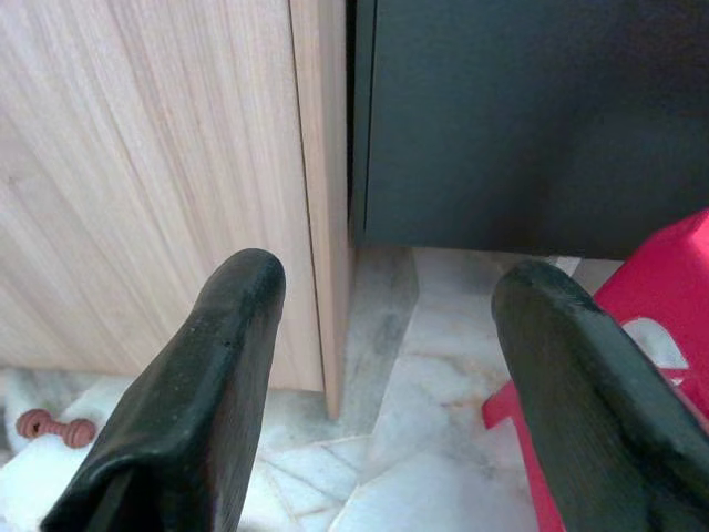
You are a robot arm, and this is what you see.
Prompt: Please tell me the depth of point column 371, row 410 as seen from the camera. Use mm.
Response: 689 millimetres.

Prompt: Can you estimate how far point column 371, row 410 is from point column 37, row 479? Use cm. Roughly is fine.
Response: 47 centimetres.

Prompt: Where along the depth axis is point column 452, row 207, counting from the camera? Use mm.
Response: 573 millimetres.

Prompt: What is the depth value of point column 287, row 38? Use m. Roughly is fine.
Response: 0.27 metres.

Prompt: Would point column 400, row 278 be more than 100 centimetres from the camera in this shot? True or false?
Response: False.

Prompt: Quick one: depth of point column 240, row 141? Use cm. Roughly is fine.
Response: 32 centimetres.

